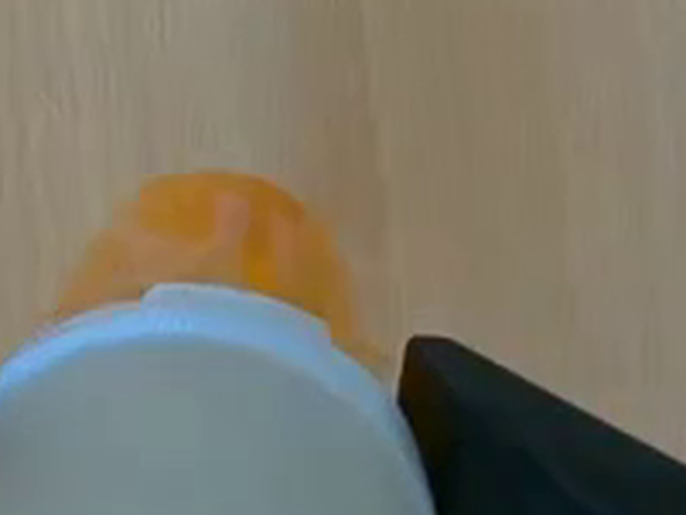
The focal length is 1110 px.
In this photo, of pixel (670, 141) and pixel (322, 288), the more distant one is pixel (670, 141).
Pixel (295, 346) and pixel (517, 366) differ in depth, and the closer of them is pixel (295, 346).
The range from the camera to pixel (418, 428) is 0.099 m.
